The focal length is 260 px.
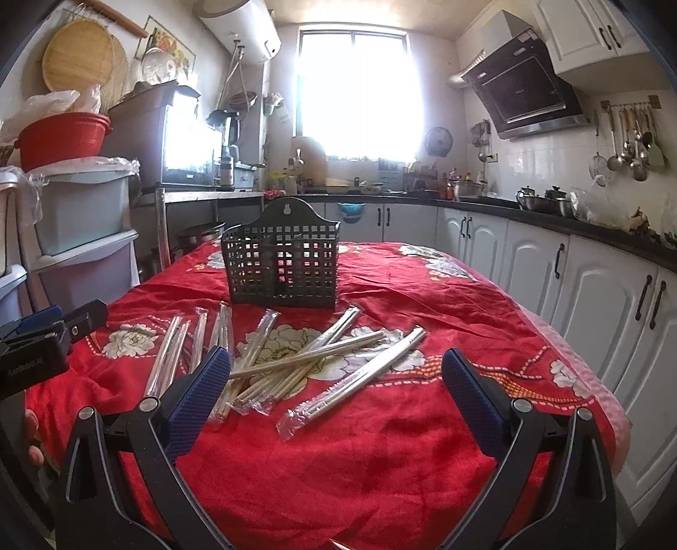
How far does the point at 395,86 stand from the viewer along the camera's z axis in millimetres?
1970

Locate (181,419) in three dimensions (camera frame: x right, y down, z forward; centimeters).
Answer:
(-4.9, 4.5, 6.3)

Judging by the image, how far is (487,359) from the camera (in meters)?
0.241

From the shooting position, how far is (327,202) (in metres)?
1.715

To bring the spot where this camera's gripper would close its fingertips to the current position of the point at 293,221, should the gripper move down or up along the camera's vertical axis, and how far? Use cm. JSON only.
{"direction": "up", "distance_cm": 12.9}

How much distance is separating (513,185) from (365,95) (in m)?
1.560

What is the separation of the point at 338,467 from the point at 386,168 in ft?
7.704

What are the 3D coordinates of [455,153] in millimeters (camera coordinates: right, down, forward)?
(1124, -1173, 2067)

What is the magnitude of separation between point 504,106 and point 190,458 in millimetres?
2105

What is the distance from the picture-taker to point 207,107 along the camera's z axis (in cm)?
132.4

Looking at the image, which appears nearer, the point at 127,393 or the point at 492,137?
the point at 127,393

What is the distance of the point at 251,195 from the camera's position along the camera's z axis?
140.8 centimetres

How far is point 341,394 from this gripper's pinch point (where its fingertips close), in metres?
0.099

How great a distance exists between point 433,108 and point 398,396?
2.615 meters

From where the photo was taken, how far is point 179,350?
256 millimetres

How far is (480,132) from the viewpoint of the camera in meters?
1.780

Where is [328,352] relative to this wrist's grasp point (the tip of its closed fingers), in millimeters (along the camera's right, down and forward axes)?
(-9, 42, 138)

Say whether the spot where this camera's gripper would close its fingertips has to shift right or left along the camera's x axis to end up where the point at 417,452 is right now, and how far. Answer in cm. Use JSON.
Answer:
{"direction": "right", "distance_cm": 5.5}

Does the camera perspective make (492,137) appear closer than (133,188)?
No

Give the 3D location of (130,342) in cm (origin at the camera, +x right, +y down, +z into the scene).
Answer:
(-27.4, 8.5, 25.9)

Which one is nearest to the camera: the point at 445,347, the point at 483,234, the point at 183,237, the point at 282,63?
the point at 445,347

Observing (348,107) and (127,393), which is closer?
(127,393)

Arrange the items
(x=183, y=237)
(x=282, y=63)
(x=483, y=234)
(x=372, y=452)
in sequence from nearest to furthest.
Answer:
(x=372, y=452) → (x=183, y=237) → (x=483, y=234) → (x=282, y=63)

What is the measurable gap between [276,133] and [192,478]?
95.25 inches

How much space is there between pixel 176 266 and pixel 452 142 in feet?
7.968

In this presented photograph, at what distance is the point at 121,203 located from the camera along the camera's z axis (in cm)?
45.8

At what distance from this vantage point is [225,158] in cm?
106.1
